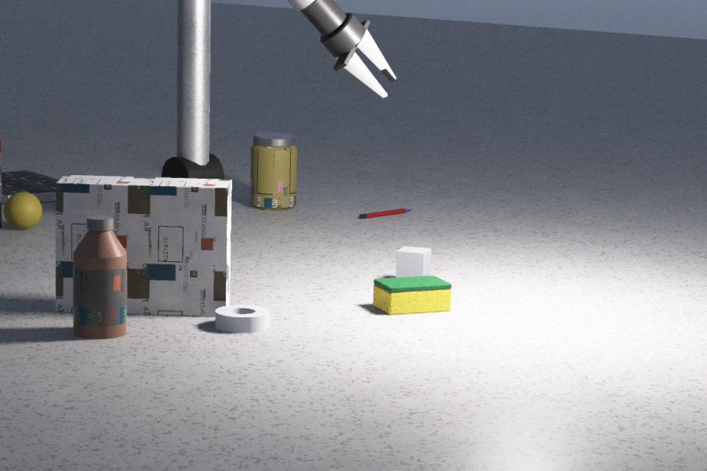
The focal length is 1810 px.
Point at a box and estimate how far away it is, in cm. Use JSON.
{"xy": [154, 239], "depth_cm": 219.8}
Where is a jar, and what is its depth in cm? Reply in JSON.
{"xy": [273, 171], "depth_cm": 293.5}
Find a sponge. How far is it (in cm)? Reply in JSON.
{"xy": [412, 295], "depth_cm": 225.6}
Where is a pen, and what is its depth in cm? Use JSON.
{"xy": [384, 213], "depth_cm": 292.9}
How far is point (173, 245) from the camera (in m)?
2.199
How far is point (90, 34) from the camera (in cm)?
623.6
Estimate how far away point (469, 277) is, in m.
2.483
